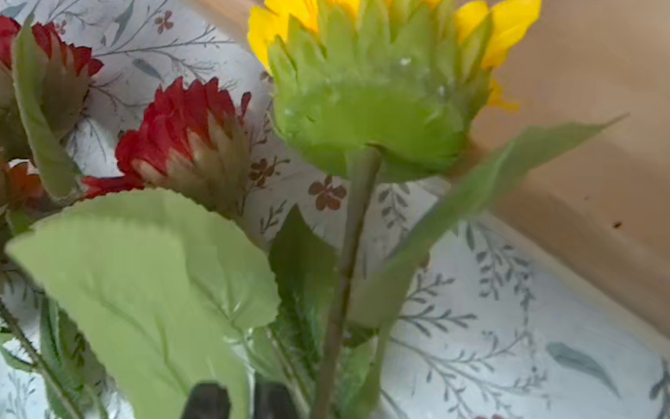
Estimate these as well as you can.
1. is the camera less than 100 millimeters away from the surface at (x=568, y=400)
No
2. What distance is the surface at (x=601, y=409) from the camera at (millimetres)? Number only.
227
3. distance camera the surface at (x=541, y=359)
Answer in millimetres. Number only.
235
4. Could you check if the surface at (x=634, y=417) is closer to the camera than 300 millimeters?
Yes
5. Please estimate how far the surface at (x=568, y=400) lies from the surface at (x=605, y=391). Answer in millimetres. Number only.
12
6. Is the gap between the camera and the surface at (x=605, y=391) smaller than 480 millimeters?
Yes
